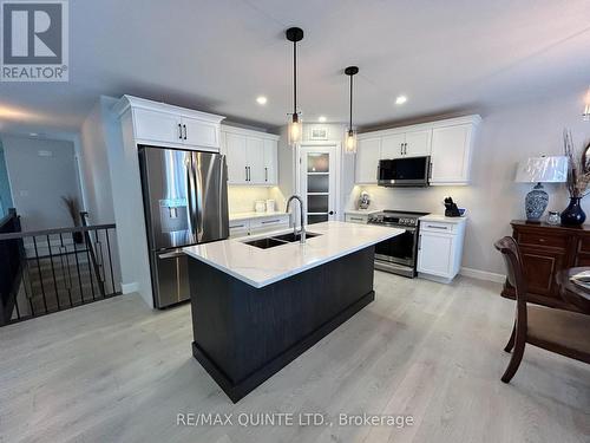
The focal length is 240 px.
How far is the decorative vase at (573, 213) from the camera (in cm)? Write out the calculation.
Edge pixels: (573, 196), (573, 226)
True size ≈ 34.9 cm
Size in the image = 226 − 196 = 30 px
Depth = focal length × true size ÷ size in the image = 240 × 34.9 ÷ 30 = 279.2 cm
